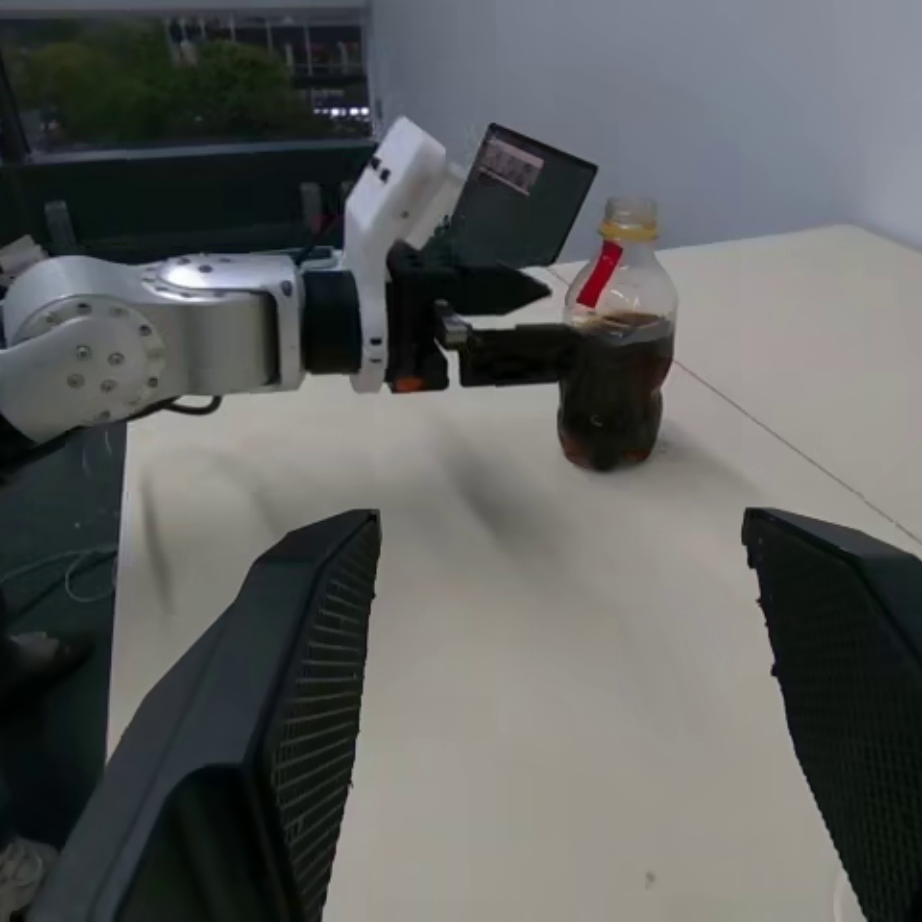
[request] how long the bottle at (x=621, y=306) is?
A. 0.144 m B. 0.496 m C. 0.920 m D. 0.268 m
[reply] A
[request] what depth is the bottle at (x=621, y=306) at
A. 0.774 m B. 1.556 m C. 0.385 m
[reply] C
